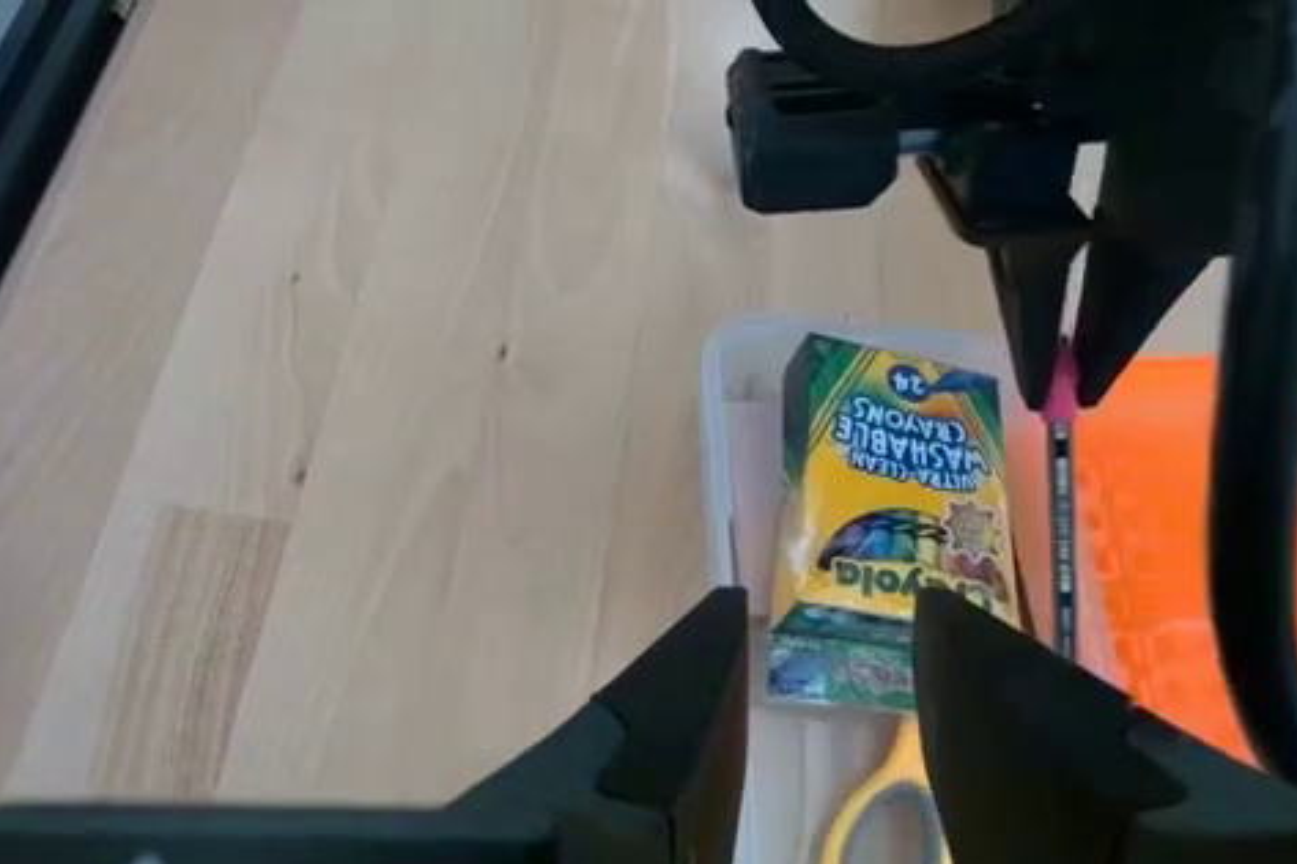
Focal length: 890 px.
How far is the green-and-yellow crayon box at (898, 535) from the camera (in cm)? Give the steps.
Physical span ~ 11.8 cm
Edge pixels: (888, 709), (909, 358)
Span in pixels = sqrt((909 - 888)**2 + (709 - 358)**2) = 352 px
Distance from the camera = focal length * physical span / span in pixels = 890 * 11.8 / 352 = 29.8 cm
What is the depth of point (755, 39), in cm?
39.6
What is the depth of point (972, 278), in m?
0.384
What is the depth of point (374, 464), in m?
0.278
